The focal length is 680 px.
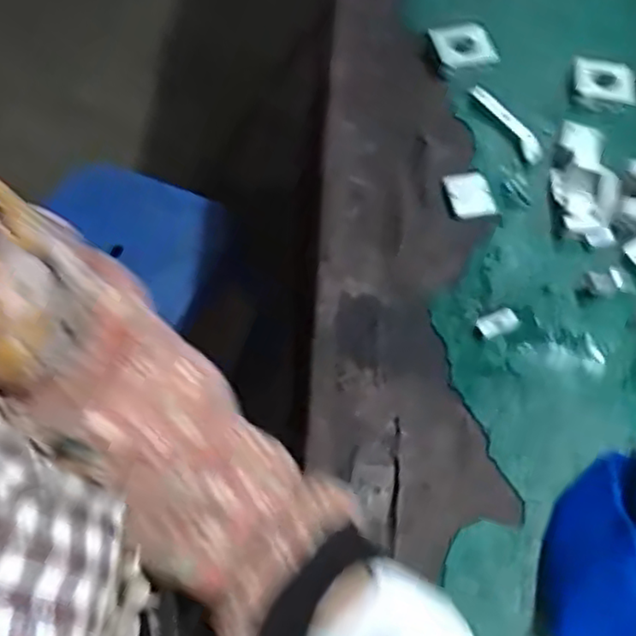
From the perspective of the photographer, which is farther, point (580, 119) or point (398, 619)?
point (580, 119)

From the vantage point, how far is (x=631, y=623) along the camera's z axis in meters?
0.45

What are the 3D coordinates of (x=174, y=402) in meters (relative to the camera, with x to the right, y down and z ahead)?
(-0.069, 0.041, 0.340)

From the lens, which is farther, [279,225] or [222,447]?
[279,225]

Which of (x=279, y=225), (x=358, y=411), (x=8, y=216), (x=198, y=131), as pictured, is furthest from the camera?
(x=198, y=131)

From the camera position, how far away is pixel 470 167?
2.240ft

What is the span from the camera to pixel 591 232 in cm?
62.6

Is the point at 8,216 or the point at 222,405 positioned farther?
the point at 222,405

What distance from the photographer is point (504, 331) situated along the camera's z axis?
0.59 metres

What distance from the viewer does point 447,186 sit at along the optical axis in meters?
0.66

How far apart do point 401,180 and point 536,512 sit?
34.2 centimetres

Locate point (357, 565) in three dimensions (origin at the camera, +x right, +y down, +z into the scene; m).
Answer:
(0.021, 0.127, 0.344)

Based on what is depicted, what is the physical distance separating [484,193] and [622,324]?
0.18m

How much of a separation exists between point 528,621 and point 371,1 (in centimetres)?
73.9

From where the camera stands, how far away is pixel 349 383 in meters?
0.57

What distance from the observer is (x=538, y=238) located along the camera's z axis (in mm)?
637

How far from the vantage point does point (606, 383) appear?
571 mm

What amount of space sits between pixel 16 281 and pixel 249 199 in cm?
147.1

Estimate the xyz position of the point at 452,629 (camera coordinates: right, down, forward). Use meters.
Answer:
(0.072, 0.166, 0.351)

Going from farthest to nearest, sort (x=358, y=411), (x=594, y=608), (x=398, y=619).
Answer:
(x=358, y=411), (x=594, y=608), (x=398, y=619)

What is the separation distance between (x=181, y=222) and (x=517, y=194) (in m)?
0.57

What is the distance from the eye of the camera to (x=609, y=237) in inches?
24.55

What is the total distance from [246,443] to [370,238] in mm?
335
